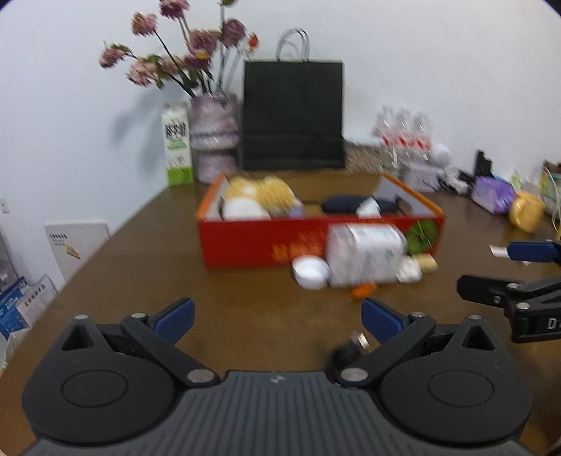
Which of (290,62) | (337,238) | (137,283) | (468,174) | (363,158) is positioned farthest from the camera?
(468,174)

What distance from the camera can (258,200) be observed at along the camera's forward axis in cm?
35.8

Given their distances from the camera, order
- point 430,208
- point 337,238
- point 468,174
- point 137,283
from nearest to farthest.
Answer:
point 337,238 → point 137,283 → point 430,208 → point 468,174

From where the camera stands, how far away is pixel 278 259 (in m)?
0.322

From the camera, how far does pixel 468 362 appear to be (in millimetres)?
53

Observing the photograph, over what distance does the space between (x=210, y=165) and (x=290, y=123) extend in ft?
0.779

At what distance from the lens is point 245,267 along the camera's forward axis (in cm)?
32.7

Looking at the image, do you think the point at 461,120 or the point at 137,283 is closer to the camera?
the point at 137,283

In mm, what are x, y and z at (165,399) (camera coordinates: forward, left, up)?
(47, 26, -38)

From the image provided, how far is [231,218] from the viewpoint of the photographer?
11.61 inches

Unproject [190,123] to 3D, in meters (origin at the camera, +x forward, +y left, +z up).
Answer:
(0.632, 0.234, 0.297)

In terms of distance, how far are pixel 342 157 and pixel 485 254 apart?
0.429m

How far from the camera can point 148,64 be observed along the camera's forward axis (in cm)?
45.5

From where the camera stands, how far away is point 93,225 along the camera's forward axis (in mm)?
866

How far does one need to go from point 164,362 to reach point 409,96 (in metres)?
0.881

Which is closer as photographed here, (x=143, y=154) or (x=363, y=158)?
(x=363, y=158)

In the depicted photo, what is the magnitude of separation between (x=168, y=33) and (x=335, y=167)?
0.662 m

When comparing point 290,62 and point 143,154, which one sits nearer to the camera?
point 290,62

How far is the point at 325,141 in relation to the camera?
0.634 meters

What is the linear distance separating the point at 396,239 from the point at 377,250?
0.027 meters

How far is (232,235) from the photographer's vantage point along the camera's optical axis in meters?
0.302

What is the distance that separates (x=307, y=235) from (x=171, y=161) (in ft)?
1.742

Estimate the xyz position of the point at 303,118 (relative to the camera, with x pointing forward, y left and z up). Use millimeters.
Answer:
(613, -62, 292)
